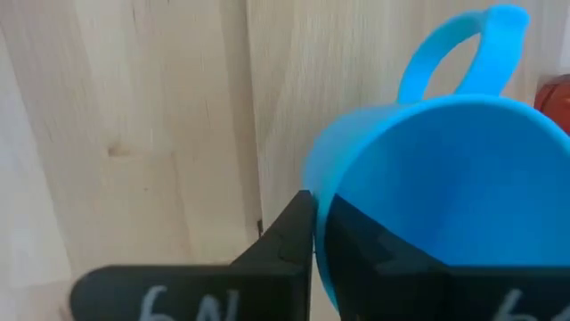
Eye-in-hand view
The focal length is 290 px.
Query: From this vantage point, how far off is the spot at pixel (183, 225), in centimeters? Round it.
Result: Roughly 22 cm.
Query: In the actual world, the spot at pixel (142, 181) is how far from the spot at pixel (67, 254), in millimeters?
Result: I get 80 mm.
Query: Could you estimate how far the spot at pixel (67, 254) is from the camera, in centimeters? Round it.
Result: Around 21 cm.
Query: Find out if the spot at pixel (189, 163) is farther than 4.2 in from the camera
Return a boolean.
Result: true
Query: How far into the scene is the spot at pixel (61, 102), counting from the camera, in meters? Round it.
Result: That's 0.19 m.
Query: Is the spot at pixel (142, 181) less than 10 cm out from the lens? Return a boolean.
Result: false
